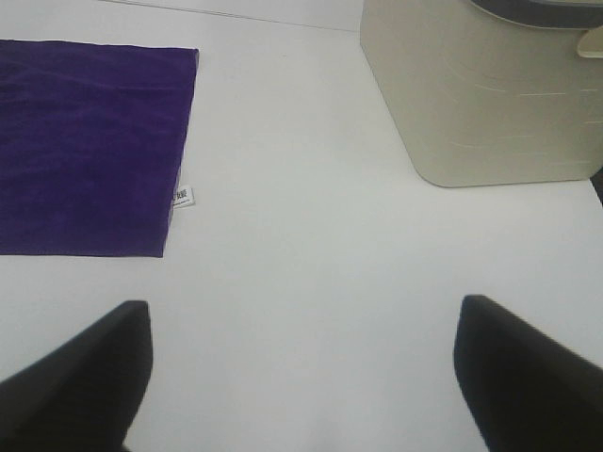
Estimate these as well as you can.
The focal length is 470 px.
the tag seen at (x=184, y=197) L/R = left
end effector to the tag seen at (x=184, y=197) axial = 0.327 m
